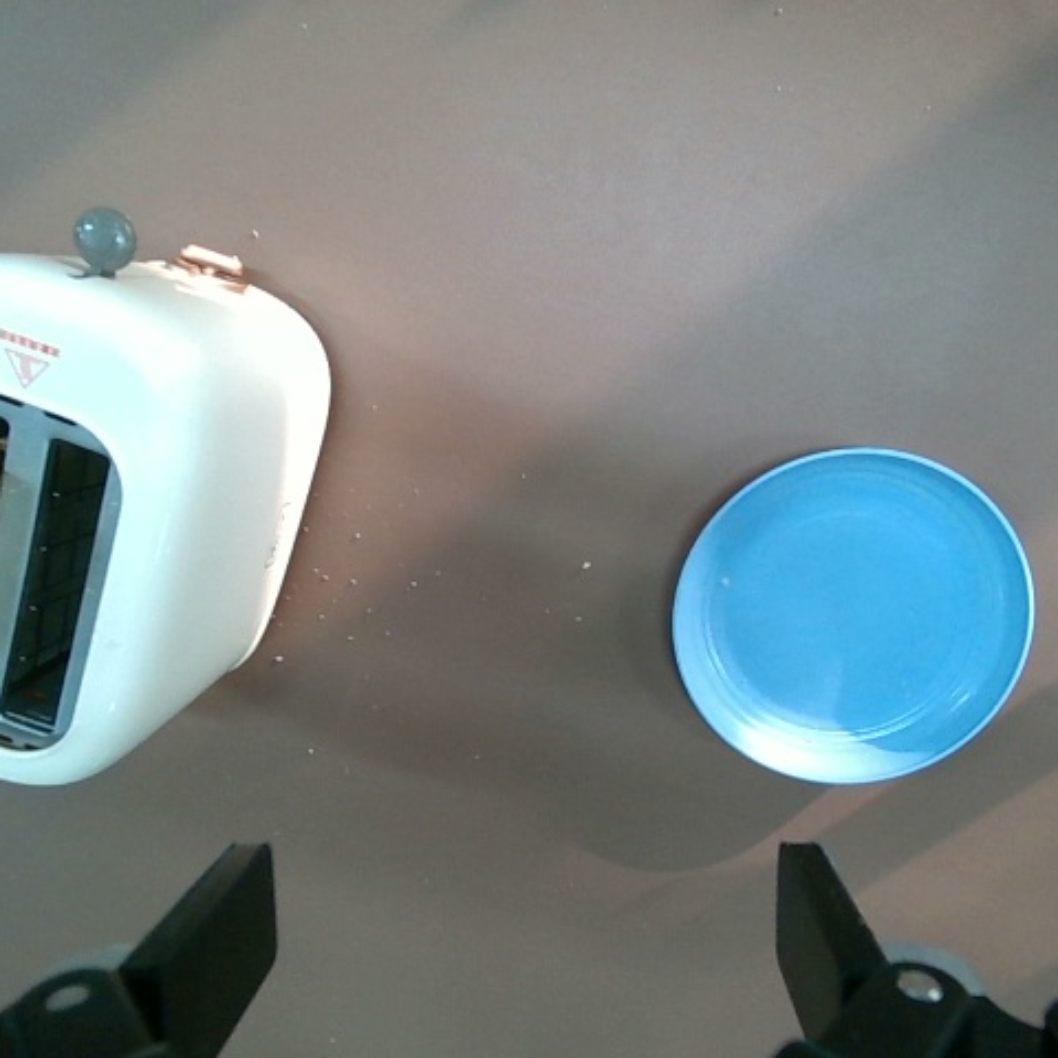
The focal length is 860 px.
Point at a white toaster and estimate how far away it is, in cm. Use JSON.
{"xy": [150, 395], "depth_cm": 32.3}
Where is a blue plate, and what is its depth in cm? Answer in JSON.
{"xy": [856, 600], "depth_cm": 49.5}
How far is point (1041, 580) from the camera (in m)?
0.493
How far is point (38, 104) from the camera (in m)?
0.450
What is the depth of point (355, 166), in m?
0.451
